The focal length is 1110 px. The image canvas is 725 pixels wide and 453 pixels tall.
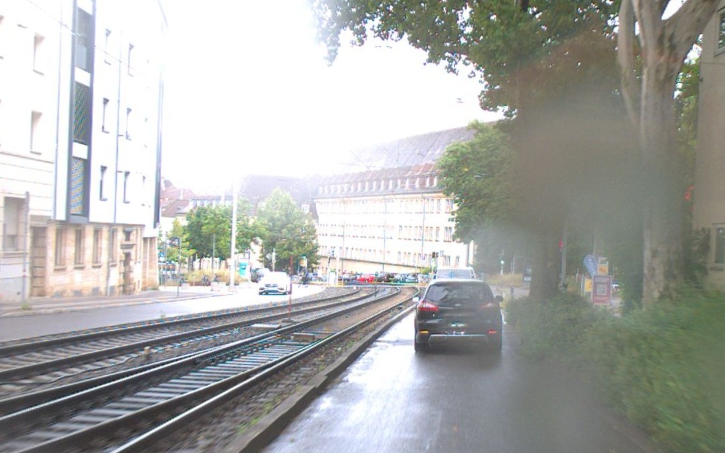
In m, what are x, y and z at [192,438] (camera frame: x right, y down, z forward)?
(-1.61, 1.93, 10.71)

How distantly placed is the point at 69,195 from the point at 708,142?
2823cm

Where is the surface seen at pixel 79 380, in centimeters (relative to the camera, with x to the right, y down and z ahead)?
(-395, 207, 1598)

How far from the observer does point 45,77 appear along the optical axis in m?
46.0

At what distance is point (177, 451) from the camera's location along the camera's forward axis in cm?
1020

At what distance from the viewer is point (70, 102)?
1921 inches

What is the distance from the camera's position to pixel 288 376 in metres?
17.1

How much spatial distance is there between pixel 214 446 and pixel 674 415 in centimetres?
446

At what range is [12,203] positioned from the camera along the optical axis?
43.8 meters

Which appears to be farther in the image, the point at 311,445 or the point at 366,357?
the point at 366,357

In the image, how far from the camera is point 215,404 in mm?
12747

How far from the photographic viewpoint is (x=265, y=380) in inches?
640

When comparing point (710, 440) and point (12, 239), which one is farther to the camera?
point (12, 239)

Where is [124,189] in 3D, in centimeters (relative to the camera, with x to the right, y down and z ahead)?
(-1184, -175, 5709)

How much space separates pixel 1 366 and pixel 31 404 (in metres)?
5.70

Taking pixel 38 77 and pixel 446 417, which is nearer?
pixel 446 417

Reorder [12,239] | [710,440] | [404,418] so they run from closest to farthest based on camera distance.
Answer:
[710,440] → [404,418] → [12,239]

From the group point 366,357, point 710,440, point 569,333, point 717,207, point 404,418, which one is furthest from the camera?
point 717,207

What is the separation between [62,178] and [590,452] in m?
41.1

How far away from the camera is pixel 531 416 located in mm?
12206

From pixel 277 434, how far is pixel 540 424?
9.38ft

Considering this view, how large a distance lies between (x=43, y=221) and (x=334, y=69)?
1514 centimetres

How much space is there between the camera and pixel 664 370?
9.53m
